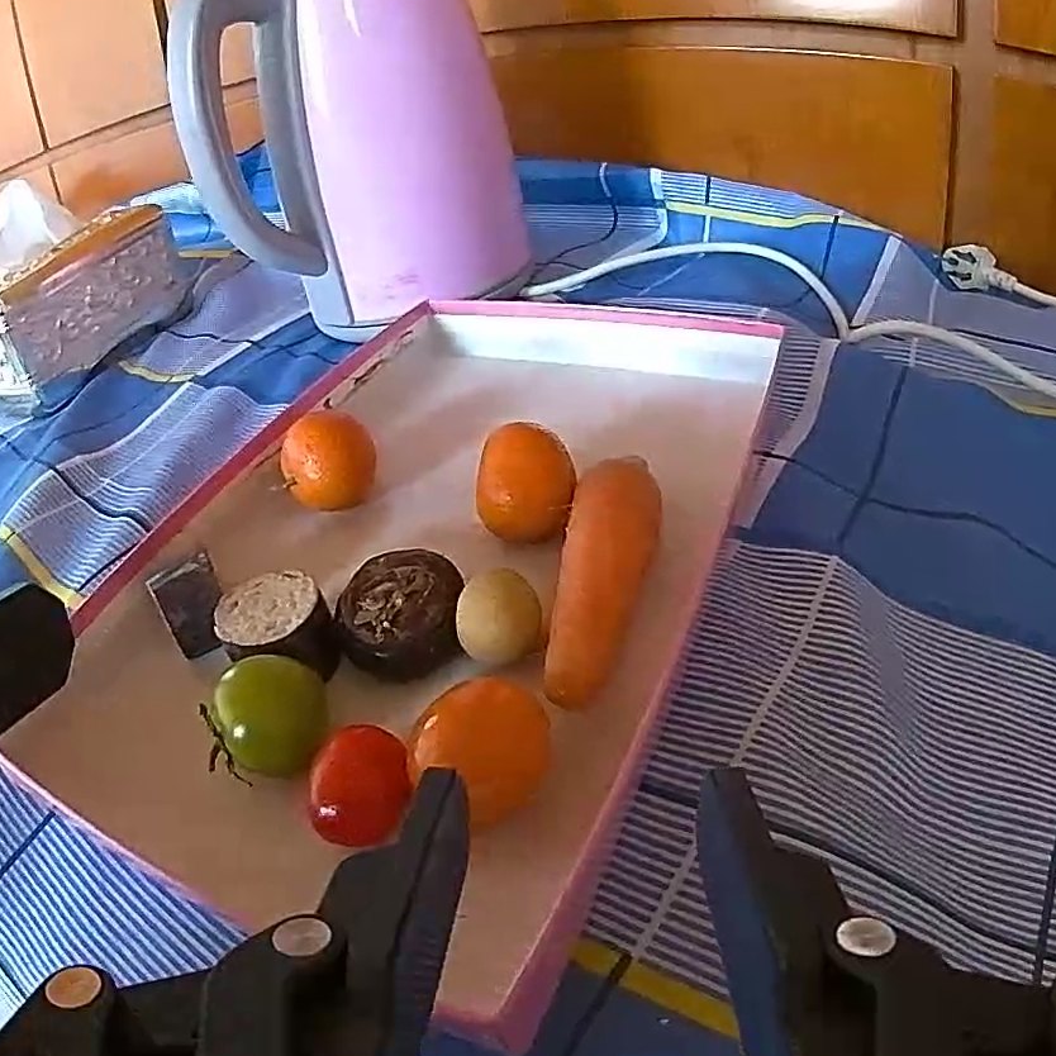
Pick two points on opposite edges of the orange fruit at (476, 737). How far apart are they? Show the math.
Physical span ≈ 3.2 cm
Endpoints: (433, 700), (536, 789)
Apparent span = √((536 - 433)² + (789 - 700)²) = 136 px
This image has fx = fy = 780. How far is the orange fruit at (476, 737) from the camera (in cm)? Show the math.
Depth = focal length · physical span / apparent span = 780 · 3.2 / 136 = 18.4 cm
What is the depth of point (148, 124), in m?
0.677
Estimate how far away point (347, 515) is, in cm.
28.7
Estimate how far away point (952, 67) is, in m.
0.361
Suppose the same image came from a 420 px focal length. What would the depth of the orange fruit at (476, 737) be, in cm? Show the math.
Depth = focal length · physical span / apparent span = 420 · 3.2 / 136 = 9.9 cm
